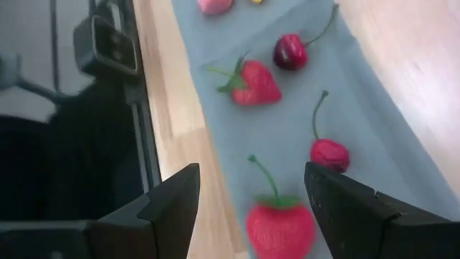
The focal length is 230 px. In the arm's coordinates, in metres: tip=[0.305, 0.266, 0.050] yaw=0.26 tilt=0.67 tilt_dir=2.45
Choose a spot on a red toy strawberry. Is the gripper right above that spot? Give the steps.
Red toy strawberry: pixel (280, 220)
Spot straight below the gripper: (279, 170)
Gap right in the picture ≈ 0.006 m
Gap up in the picture ≈ -0.027 m
Picture right, in the arm's axes = (cos(yaw), sin(yaw)) = (cos(0.26), sin(0.26)) = (0.966, 0.257)
Picture up, in the arm's axes = (-sin(yaw), cos(yaw)) = (-0.257, 0.966)
Move = gap right × picture right + gap up × picture up = 0.006 × (0.966, 0.257) + (-0.027) × (-0.257, 0.966) = (0.013, -0.025) m
New position = tip + move = (0.305, 0.266) + (0.013, -0.025) = (0.318, 0.241) m
Distance to move = √(0.013² + (-0.025)²) = 0.028 m
Lined up (within 0.02 m)? 0.028 ≥ 0.02, so no
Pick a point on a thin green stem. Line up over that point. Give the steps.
Thin green stem: pixel (325, 93)
Spot straight below the gripper: (279, 170)
Gap right in the picture ≈ 0.032 m
Gap up in the picture ≈ 0.049 m
Picture right, in the arm's axes = (cos(yaw), sin(yaw)) = (cos(0.26), sin(0.26)) = (0.966, 0.257)
Picture up, in the arm's axes = (-sin(yaw), cos(yaw)) = (-0.257, 0.966)
Move = gap right × picture right + gap up × picture up = 0.032 × (0.966, 0.257) + 0.049 × (-0.257, 0.966) = (0.018, 0.056) m
New position = tip + move = (0.305, 0.266) + (0.018, 0.056) = (0.323, 0.322) m
Distance to move = √(0.018² + 0.056²) = 0.059 m
Lined up already (within 0.02 m)? 0.059 ≥ 0.02, so no
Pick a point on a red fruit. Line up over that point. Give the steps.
Red fruit: pixel (290, 52)
Spot straight below the gripper: (279, 170)
Gap right in the picture ≈ 0.013 m
Gap up in the picture ≈ 0.076 m
Picture right, in the arm's axes = (cos(yaw), sin(yaw)) = (cos(0.26), sin(0.26)) = (0.966, 0.257)
Picture up, in the arm's axes = (-sin(yaw), cos(yaw)) = (-0.257, 0.966)
Move = gap right × picture right + gap up × picture up = 0.013 × (0.966, 0.257) + 0.076 × (-0.257, 0.966) = (-0.007, 0.077) m
New position = tip + move = (0.305, 0.266) + (-0.007, 0.077) = (0.298, 0.343) m
Distance to move = √((-0.007)² + 0.077²) = 0.077 m
Lined up already (within 0.02 m)? 0.077 ≥ 0.02, so no
